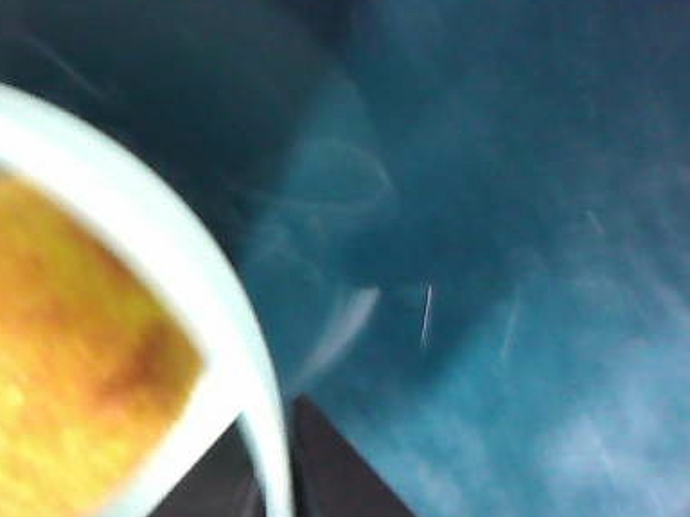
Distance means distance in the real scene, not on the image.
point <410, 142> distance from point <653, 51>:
3.7 centimetres.
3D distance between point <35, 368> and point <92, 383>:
0.8 centimetres.
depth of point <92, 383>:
10.9 centimetres.
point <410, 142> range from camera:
13.2 centimetres.
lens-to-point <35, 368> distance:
10.6 centimetres.
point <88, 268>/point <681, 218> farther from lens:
Point <681, 218>.
